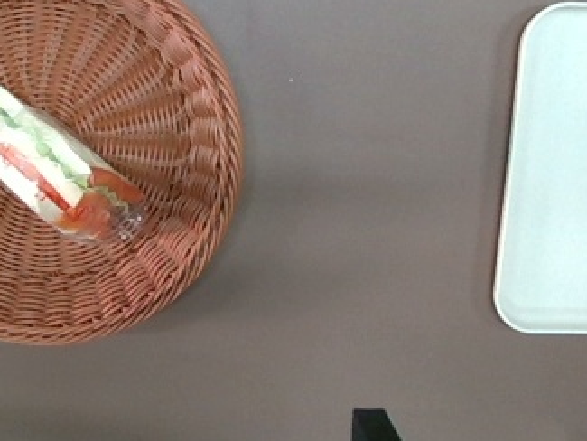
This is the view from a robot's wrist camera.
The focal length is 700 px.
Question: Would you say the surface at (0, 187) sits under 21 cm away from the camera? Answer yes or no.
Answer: No.

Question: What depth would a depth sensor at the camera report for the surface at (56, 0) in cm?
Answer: About 49 cm.

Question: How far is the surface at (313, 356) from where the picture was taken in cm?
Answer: About 60 cm.

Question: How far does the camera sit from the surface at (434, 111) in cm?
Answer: About 56 cm.

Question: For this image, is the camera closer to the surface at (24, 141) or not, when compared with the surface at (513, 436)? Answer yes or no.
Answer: Yes.

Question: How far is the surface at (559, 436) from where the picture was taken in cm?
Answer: About 65 cm.

